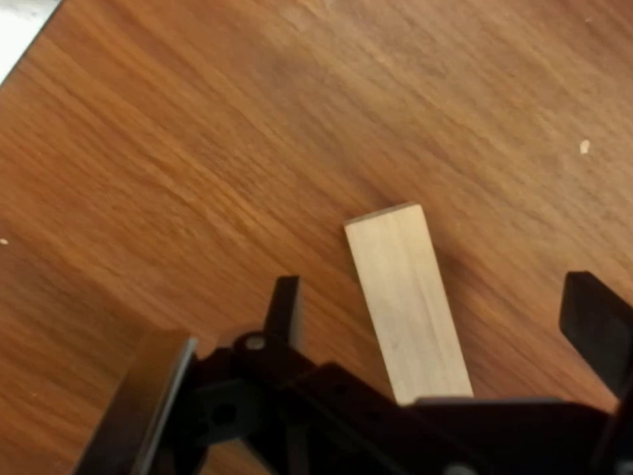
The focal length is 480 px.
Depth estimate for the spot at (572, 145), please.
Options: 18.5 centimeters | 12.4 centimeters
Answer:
18.5 centimeters
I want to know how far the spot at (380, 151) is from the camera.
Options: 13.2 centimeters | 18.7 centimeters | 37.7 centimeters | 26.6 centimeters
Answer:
18.7 centimeters
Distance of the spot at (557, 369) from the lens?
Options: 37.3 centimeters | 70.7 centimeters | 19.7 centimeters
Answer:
19.7 centimeters
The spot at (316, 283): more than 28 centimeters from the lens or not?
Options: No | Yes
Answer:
No
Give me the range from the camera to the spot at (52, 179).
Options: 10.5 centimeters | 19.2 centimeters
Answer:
19.2 centimeters
